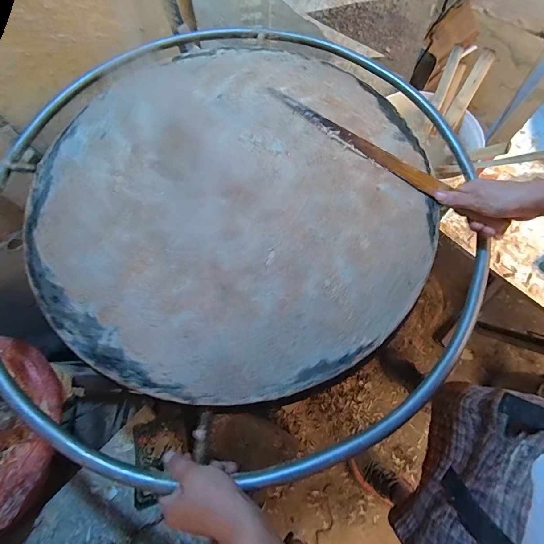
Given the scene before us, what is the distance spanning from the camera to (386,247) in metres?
0.466

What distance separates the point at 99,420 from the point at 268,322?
92.4 cm

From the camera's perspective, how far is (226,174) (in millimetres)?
506

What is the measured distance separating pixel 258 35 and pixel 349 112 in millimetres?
322

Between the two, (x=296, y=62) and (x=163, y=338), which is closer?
(x=163, y=338)

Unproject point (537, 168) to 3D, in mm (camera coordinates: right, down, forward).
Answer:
(608, -237, 707)

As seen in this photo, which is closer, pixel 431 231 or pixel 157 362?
pixel 157 362

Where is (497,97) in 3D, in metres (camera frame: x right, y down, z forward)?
(1.220, -0.946, 1.642)

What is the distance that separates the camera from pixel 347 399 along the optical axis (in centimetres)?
120.7

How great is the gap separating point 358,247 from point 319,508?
1056 millimetres

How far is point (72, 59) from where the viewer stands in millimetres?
671

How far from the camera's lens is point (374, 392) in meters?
1.214

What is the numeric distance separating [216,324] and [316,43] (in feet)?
2.091

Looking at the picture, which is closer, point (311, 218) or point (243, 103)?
point (311, 218)

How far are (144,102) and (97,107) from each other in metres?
0.086

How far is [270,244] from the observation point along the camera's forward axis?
46.5cm

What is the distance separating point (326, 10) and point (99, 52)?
0.558 meters

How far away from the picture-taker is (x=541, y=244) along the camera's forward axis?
0.658 m

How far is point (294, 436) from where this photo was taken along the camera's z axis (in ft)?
3.750

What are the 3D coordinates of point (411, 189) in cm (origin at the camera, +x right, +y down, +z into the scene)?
(22.1, -13.2, 49.5)

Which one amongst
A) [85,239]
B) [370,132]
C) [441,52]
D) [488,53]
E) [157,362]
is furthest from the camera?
[441,52]

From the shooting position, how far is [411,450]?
1.173m

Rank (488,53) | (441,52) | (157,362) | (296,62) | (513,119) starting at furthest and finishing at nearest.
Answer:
(513,119) → (441,52) → (488,53) → (296,62) → (157,362)
